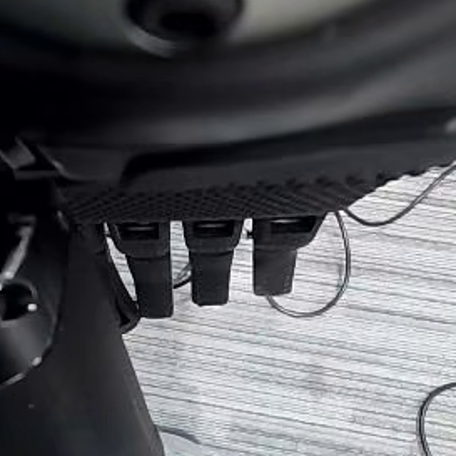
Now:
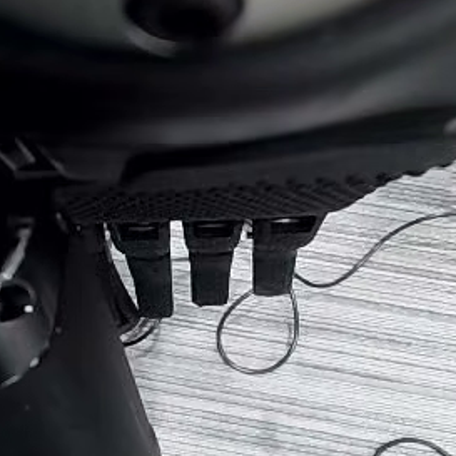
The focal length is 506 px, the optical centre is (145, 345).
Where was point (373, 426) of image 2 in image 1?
[425, 370]
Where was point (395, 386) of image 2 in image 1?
[449, 329]
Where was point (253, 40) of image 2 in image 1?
on the gripper
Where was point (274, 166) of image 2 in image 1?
on the gripper
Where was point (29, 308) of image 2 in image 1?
on the gripper
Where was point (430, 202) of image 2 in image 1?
out of view
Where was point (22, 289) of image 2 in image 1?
on the gripper
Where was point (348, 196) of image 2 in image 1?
on the gripper
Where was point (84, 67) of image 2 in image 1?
on the gripper
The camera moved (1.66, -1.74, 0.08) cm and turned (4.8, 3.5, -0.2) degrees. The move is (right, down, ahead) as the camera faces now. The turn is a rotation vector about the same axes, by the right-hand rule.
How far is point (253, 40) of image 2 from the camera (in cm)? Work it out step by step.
Same point in image 1: it moves with the camera, so can't triangulate
Depth by eye ≈ 4.5 cm
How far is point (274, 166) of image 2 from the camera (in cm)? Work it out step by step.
Same point in image 1: it moves with the camera, so can't triangulate
Depth by eye ≈ 5.8 cm
